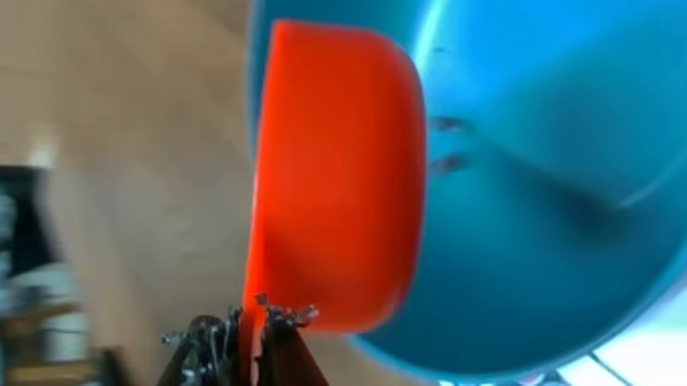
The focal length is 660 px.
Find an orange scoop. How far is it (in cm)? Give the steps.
Pixel: (342, 122)
Opposite edges: (326, 329), (353, 29)
Size in pixels = √((353 - 326)² + (329 - 29)²) = 301 px
Physical size ≈ 5.5 cm
Depth = focal length · physical size / size in pixels = 660 · 5.5 / 301 = 12.1 cm
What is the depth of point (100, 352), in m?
0.702
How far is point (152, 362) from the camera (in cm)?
57.5
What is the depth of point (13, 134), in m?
0.984
